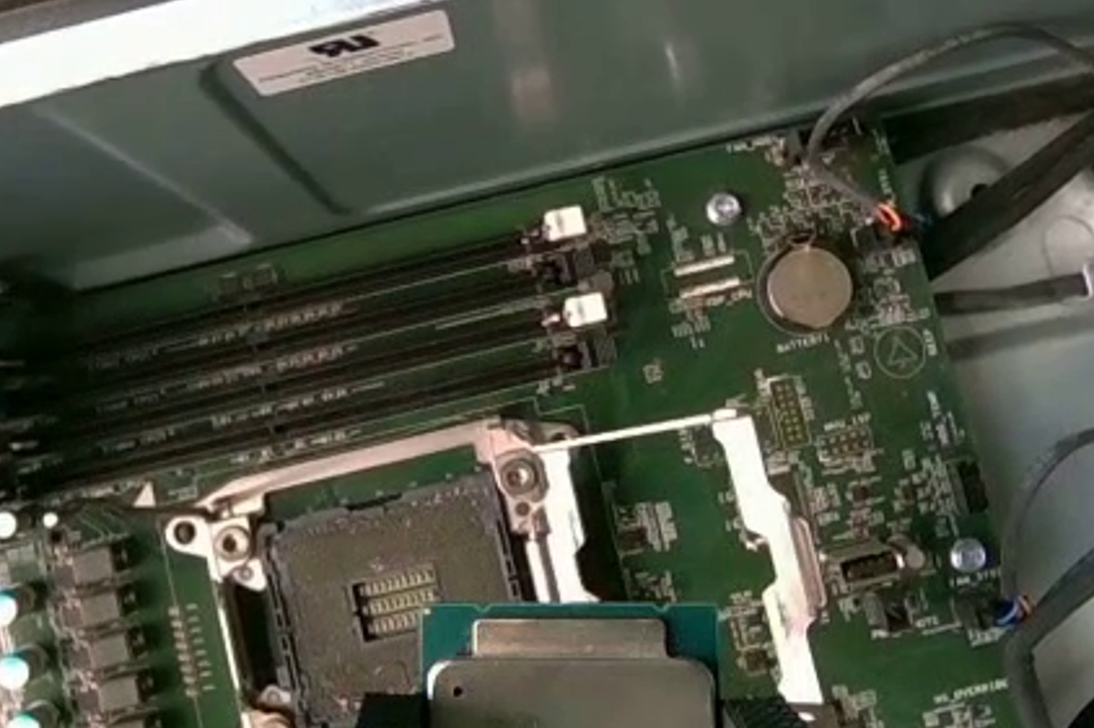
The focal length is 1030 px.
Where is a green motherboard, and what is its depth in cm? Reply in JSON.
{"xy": [667, 493], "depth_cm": 24.7}
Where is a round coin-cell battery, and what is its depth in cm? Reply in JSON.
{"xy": [799, 281], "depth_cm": 24.6}
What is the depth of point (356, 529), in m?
0.246
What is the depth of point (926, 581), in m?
0.243
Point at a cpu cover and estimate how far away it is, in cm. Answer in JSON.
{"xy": [779, 555], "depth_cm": 24.4}
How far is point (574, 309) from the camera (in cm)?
23.5
